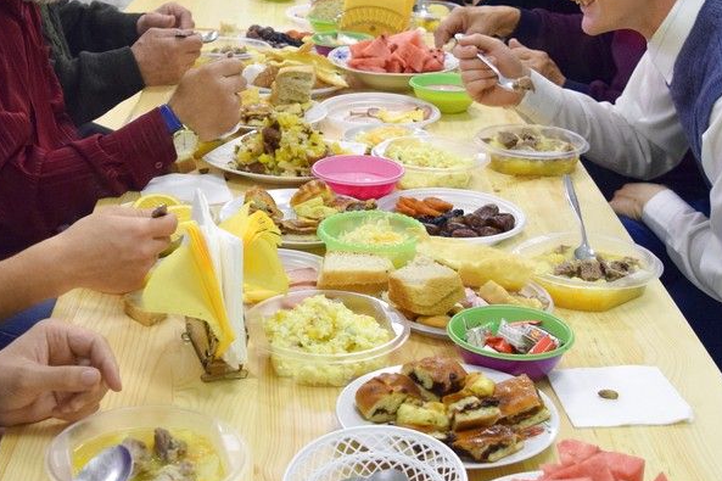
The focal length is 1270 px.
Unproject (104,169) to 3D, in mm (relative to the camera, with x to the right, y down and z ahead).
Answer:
(-448, -123, 2189)

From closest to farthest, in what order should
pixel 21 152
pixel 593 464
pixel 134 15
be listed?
pixel 593 464 → pixel 21 152 → pixel 134 15

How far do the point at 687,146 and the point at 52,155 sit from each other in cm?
130

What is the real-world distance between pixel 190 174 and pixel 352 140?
1.27ft

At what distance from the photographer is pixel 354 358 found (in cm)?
157

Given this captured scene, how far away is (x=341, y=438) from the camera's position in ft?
4.54

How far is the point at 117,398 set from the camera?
1524 millimetres

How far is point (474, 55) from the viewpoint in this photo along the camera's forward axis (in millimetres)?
2612

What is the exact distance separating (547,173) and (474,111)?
1.58 feet

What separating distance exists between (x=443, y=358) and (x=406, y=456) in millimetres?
271

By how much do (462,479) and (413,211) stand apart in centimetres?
81

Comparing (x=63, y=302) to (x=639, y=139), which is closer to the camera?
(x=63, y=302)

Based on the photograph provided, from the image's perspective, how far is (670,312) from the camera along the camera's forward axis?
1804mm

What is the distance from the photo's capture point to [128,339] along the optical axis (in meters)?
1.68

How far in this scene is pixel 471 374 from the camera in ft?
4.95

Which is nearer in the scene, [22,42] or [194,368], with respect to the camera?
[194,368]

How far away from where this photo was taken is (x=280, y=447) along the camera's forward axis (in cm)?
144

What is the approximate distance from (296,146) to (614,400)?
924 mm

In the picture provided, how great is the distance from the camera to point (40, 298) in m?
1.66

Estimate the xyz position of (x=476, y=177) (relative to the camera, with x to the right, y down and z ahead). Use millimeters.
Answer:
(212, -118, 2336)

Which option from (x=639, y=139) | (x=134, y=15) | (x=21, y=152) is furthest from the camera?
(x=134, y=15)

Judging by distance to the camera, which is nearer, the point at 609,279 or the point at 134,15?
the point at 609,279

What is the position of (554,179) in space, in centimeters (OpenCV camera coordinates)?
(35, -11, 234)
